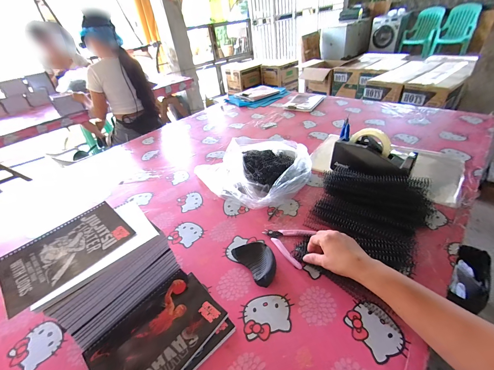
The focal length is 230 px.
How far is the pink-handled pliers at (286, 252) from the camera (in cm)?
51.2
